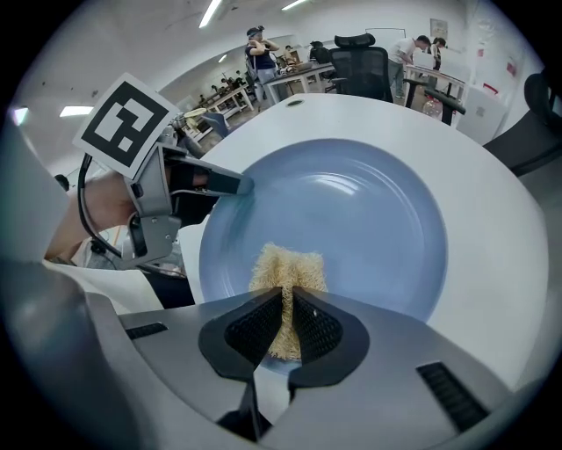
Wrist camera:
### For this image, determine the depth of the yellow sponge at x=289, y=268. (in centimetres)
approximately 11.8 centimetres

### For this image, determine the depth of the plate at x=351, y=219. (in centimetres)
approximately 13.5 centimetres

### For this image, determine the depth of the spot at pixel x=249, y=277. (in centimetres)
approximately 14.0 centimetres

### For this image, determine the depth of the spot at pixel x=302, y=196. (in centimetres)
approximately 16.8 centimetres

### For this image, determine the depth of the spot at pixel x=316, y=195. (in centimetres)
approximately 16.1 centimetres

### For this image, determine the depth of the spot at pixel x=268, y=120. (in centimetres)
approximately 34.5 centimetres

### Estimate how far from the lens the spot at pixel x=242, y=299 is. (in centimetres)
approximately 8.3 centimetres

